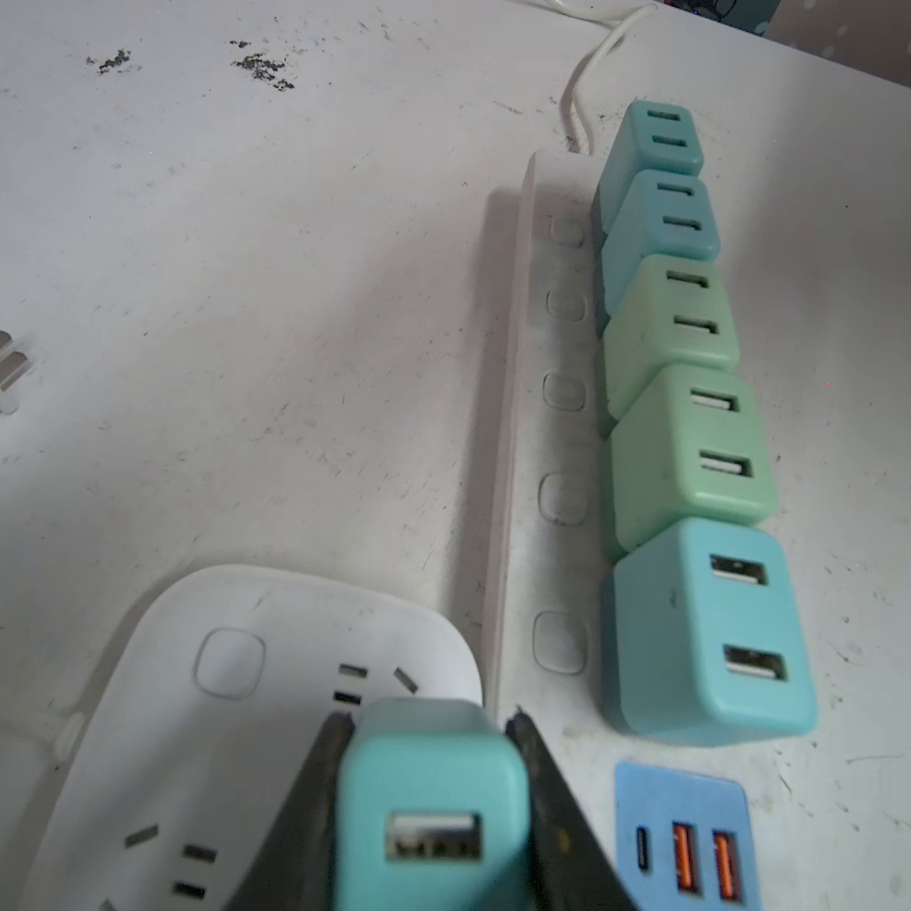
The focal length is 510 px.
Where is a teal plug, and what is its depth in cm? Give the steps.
Pixel: (432, 827)
Edge pixels: (336, 804), (529, 804)
Span in the image = 529 − 336 = 193 px
Physical span ≈ 2.5 cm
Distance from the camera = focal length × physical span ÷ span in the image = 510 × 2.5 ÷ 193 = 6.6 cm
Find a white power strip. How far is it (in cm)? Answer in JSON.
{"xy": [255, 650], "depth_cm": 13.8}
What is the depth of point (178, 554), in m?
0.179
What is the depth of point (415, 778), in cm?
6.7
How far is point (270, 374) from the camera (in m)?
0.219
